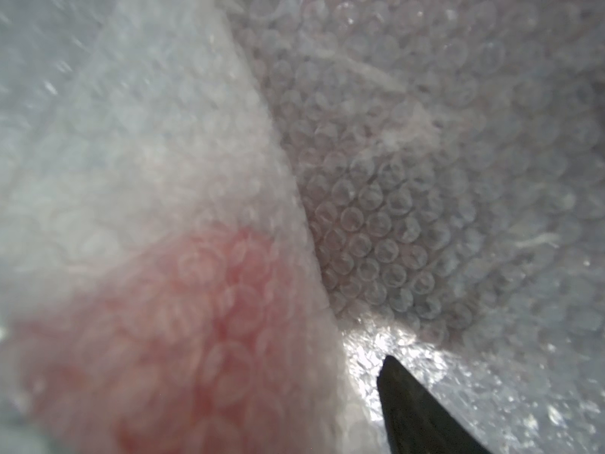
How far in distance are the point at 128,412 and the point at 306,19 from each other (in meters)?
0.127

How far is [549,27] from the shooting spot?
0.270ft

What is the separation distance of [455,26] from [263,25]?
66 mm

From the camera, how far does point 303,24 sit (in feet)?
0.307

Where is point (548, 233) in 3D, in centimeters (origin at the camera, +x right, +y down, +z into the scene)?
(8.4, 0.2, 9.6)

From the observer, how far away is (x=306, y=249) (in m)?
0.112

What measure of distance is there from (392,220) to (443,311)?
0.135 feet

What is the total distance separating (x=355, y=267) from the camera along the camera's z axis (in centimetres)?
11.4

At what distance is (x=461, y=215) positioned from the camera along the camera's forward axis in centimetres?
10.0

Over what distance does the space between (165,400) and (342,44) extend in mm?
125

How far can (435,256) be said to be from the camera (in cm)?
10.6

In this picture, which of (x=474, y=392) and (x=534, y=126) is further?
(x=474, y=392)

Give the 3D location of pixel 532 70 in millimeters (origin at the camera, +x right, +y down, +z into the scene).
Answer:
(71, -46, 86)

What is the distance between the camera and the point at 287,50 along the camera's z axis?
0.316 ft

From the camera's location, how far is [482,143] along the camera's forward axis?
9.3 centimetres

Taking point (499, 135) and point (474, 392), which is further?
point (474, 392)

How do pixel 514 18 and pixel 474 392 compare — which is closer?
pixel 514 18
